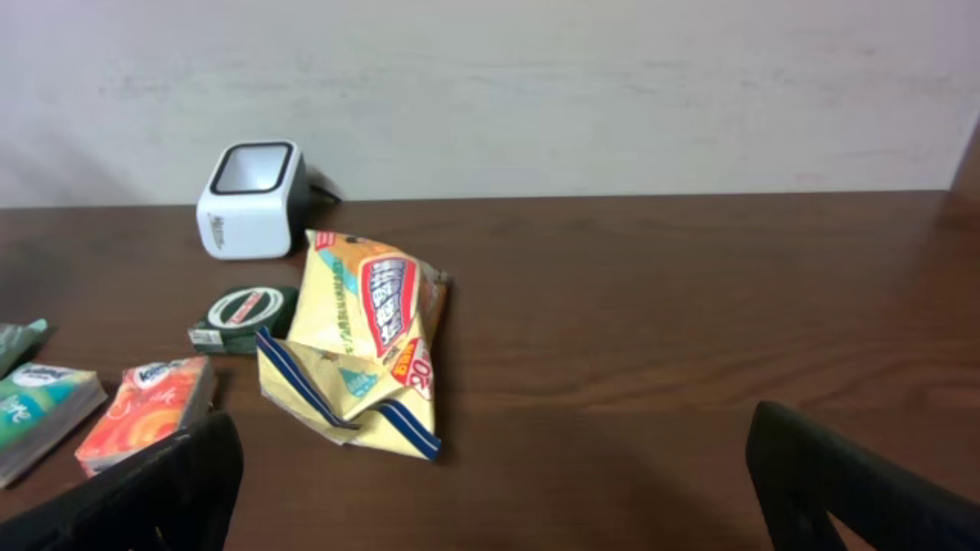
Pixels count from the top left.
Which side of centre, left or right, is the only one the white barcode scanner is absent from?
Right.
Which way should the gripper move sideways to bump into the white barcode scanner, right or left, from the camera's view?
Left.
